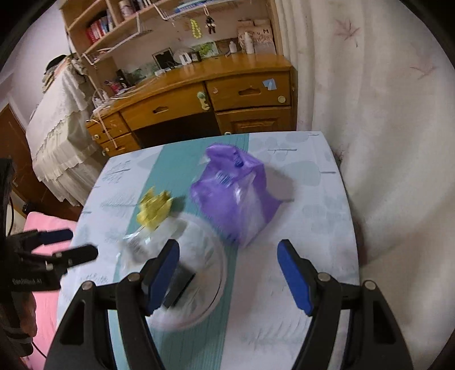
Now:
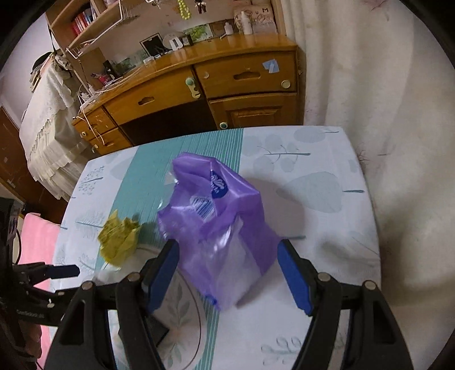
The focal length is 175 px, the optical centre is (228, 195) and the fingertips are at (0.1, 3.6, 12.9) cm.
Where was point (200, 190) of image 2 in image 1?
[223, 168]
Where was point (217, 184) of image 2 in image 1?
[237, 160]
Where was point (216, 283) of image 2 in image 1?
[236, 224]
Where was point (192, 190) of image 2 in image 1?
[218, 168]
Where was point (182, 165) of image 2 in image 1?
[213, 150]
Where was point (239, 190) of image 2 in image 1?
[252, 162]
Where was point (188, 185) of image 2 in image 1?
[216, 164]
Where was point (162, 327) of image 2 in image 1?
[189, 274]
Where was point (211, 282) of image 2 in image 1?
[232, 224]
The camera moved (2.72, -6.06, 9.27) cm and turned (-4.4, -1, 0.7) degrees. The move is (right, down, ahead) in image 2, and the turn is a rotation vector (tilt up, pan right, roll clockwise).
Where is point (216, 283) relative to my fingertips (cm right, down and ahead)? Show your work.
Match in image 1: (236, 224)
Lens distortion: too large to triangulate
Estimated depth ~ 14.2 cm
Right of the camera ~ -1.0 cm
Down from the camera ~ 7.8 cm
From the fingertips = (right, down, depth) - fingertips = (-1.0, 7.8, 14.2) - (0.1, 3.6, 12.9) = (-1.1, 4.2, 1.3) cm
Is that point where the fingertips would close? no
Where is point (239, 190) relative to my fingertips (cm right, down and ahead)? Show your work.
Match in image 1: (252, 162)
Lens distortion: small
With the camera's turn undone = (252, 162) rotated by (4.4, 1, -0.7) degrees = (255, 147)
Disparity in y = 147 - 190 = -43 px
Pixels from centre = 147 - 195 = -48 px
Depth = (focal length * move down - pixels from centre * move ahead) / disparity = (175 * (-6.06) - (-48) * 9.27) / (-43) = (-1060.5 - (-444.96)) / (-43) = -615.54 / (-43) = 14.3 cm
Right of the camera = (x - centre x) * depth / focal length = (239 - 228) * 14.3 / 175 = 0.9 cm
Down from the camera = (y - centre y) * depth / focal length = (190 - 195) * 14.3 / 175 = -0.4 cm
From the fingertips = (right, down, depth) - fingertips = (0.9, -0.4, 14.3) - (0.1, 3.6, 12.9) = (0.8, -4.0, 1.4) cm
Is that point where the fingertips would close? no
